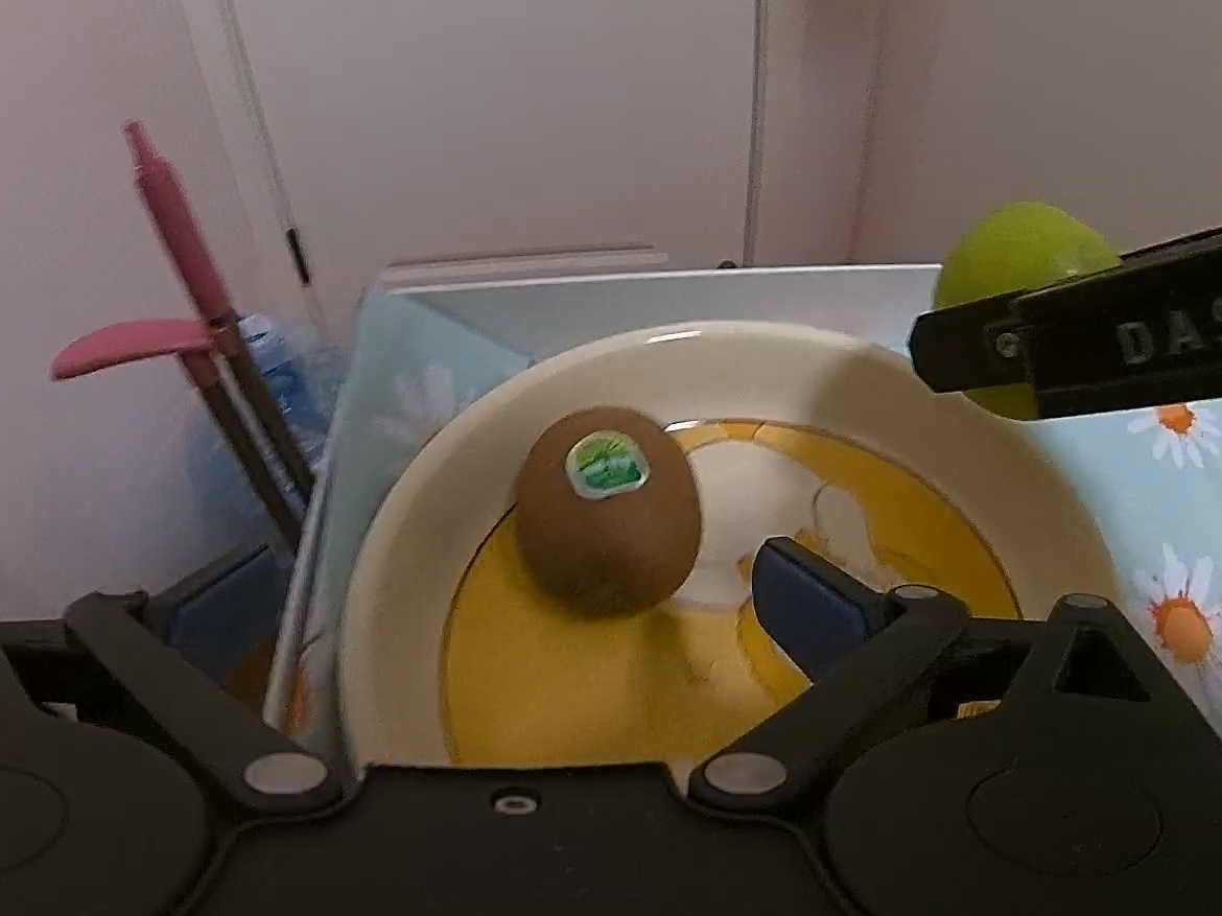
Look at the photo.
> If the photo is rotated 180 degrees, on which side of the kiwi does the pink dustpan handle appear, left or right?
Right
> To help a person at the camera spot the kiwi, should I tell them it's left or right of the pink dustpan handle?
Right
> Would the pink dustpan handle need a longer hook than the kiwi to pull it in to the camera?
Yes
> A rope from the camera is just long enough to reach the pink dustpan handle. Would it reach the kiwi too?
Yes
